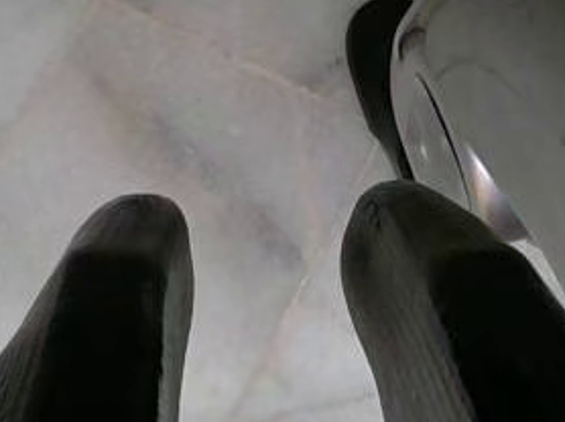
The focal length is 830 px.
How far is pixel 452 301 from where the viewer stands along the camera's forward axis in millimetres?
72

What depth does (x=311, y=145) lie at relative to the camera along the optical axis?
0.65 metres

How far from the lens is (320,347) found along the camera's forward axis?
2.223ft

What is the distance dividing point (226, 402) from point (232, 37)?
0.30 m

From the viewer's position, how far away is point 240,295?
672 mm

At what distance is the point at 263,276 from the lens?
0.67m

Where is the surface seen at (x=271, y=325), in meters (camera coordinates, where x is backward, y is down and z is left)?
(-0.675, 0.092, 0.010)

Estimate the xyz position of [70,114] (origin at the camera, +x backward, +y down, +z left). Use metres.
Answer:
(-0.650, -0.078, 0.171)

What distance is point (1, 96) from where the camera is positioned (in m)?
0.65

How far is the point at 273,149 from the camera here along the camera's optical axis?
64.8cm

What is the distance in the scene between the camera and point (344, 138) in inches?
25.37

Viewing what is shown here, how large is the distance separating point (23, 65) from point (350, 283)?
0.60 m

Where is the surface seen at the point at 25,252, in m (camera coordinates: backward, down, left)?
(-0.673, 0.035, 0.214)

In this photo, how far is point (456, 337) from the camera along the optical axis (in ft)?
0.23
